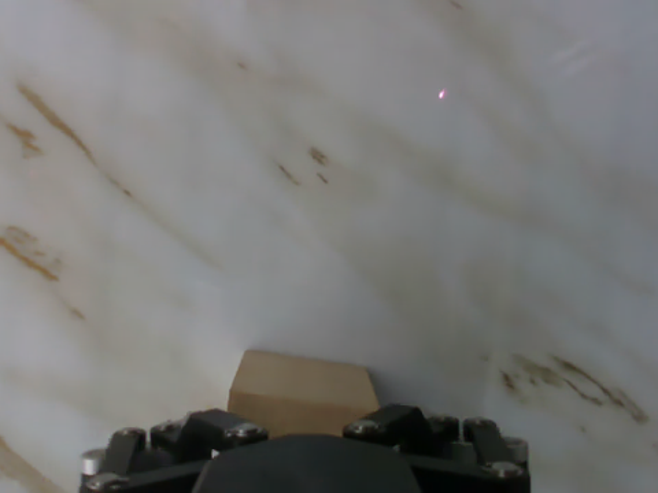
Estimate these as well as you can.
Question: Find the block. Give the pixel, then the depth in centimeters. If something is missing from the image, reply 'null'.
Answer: (302,392), 21.2 cm

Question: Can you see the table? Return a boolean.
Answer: True

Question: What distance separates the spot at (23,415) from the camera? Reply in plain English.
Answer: The depth of the spot at (23,415) is 29.6 cm.

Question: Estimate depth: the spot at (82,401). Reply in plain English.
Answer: The distance between the camera and the spot at (82,401) comes out to 29.7 cm.

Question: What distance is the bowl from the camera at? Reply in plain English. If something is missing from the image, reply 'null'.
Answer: null

